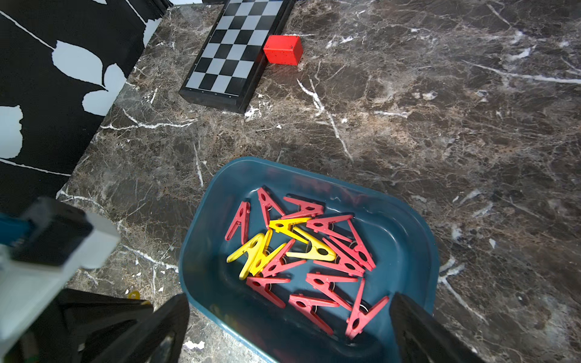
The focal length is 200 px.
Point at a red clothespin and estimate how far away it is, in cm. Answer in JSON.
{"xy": [358, 316], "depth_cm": 21.1}
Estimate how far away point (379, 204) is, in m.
0.206
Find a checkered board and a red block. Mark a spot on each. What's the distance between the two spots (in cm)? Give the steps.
Checkered board: pixel (222, 78), depth ≈ 35.7 cm
Red block: pixel (283, 47), depth ≈ 33.4 cm
Difference in the image plane ≈ 11.3 cm
Depth difference = 35.7 − 33.4 = 2.3 cm
Distance = √(difference in the image plane² + depth difference²) = √(11.3² + 2.3²) = 11.5 cm
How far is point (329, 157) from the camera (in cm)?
28.8
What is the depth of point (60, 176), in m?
0.501
